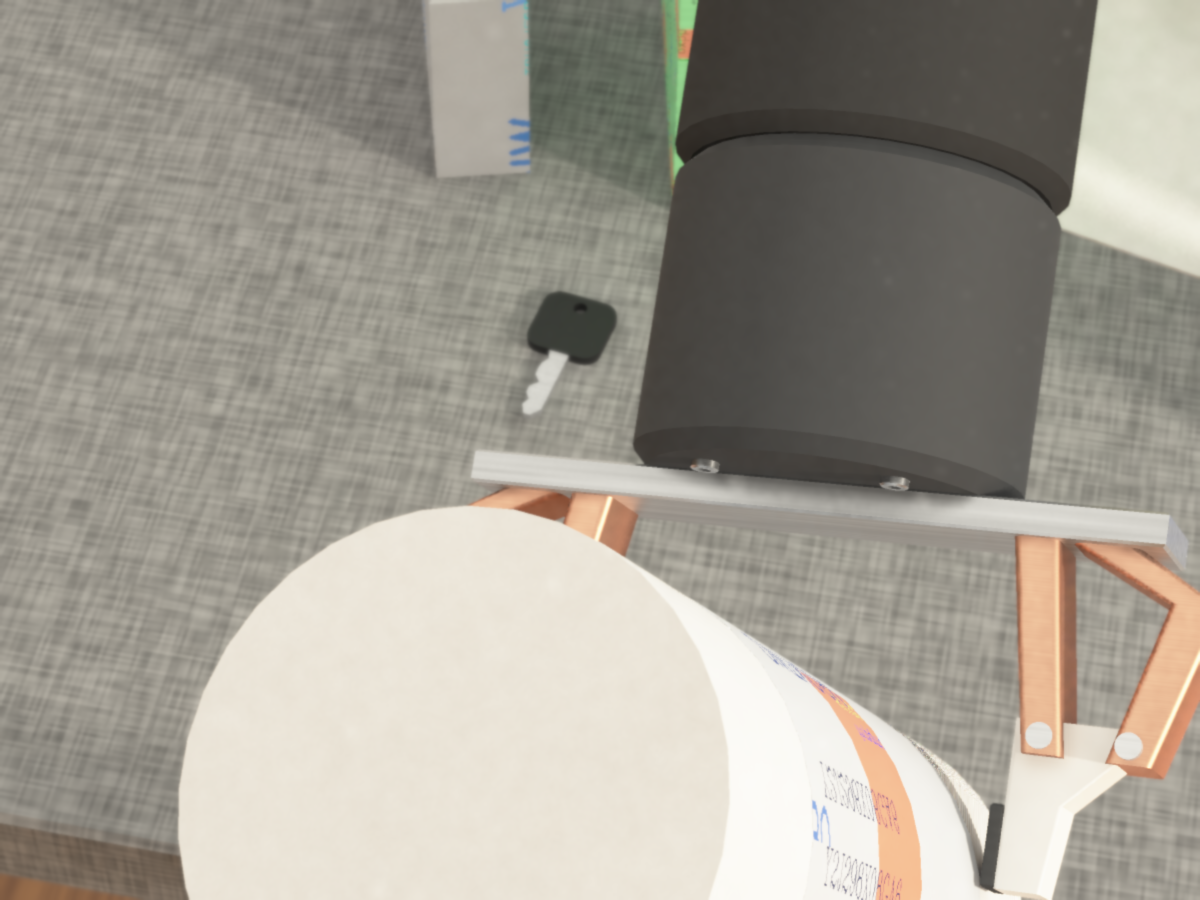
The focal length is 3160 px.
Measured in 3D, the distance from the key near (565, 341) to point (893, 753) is forty centimetres.
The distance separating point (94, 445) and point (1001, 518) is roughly thirty-nine centimetres.
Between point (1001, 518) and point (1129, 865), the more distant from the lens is point (1129, 865).
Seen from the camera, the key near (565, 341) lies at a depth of eighty-nine centimetres.
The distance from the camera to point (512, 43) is ninety centimetres.
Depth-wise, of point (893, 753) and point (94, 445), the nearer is point (893, 753).
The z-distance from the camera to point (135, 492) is eighty-six centimetres.
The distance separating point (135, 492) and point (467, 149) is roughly fifteen centimetres.
